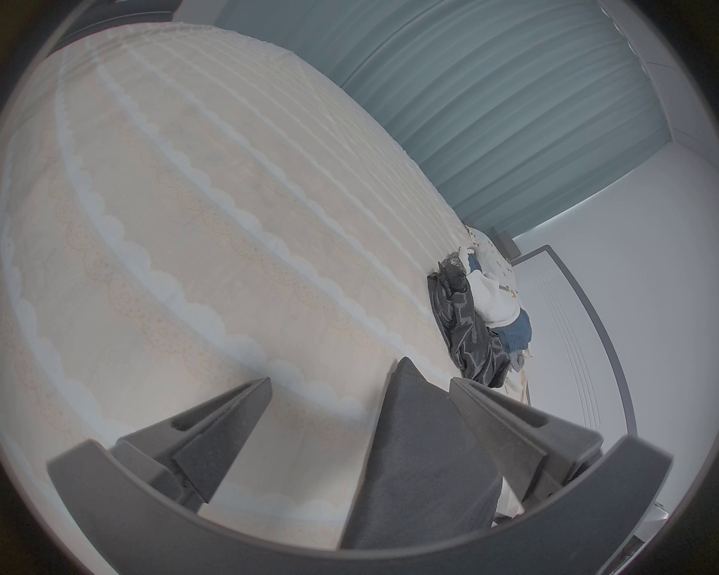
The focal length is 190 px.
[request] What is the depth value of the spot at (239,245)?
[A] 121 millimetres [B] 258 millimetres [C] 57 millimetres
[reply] A
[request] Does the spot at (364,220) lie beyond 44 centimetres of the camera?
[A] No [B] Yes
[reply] A
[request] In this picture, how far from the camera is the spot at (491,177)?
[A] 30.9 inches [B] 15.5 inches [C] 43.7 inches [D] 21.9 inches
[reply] C
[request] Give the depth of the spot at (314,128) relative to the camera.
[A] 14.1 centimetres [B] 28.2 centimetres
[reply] B
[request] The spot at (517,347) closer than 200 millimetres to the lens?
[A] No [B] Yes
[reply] A
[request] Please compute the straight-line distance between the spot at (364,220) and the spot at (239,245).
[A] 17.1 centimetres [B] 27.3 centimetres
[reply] A
